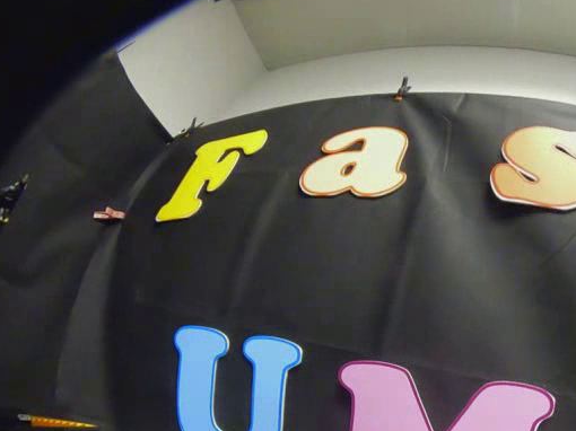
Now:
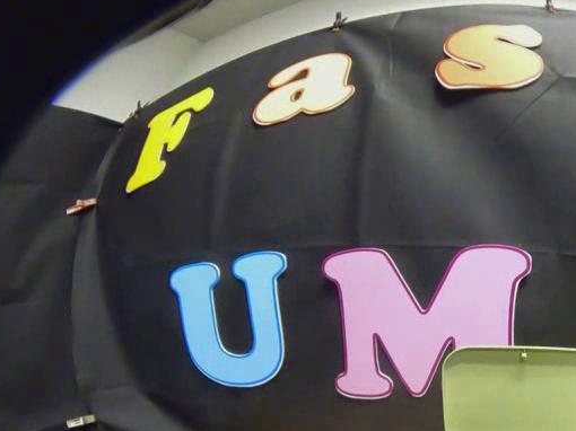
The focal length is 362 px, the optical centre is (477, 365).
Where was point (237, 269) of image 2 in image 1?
[248, 348]
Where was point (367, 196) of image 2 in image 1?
[399, 306]
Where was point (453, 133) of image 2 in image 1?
[497, 253]
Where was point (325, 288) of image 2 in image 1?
[339, 396]
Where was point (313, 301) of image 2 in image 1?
[322, 404]
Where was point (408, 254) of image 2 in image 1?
[431, 377]
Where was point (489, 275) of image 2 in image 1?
[510, 415]
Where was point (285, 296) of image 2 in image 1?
[293, 389]
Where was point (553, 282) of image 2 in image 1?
[572, 425]
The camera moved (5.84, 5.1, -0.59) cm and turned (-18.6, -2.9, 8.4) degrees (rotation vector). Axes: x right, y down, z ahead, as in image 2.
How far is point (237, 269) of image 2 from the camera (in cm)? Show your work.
In image 1: (248, 348)
Lens distortion: too large to triangulate
Depth ≈ 55.9 cm
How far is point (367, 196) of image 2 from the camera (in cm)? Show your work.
In image 1: (399, 306)
Lens distortion: too large to triangulate
Depth ≈ 52.7 cm
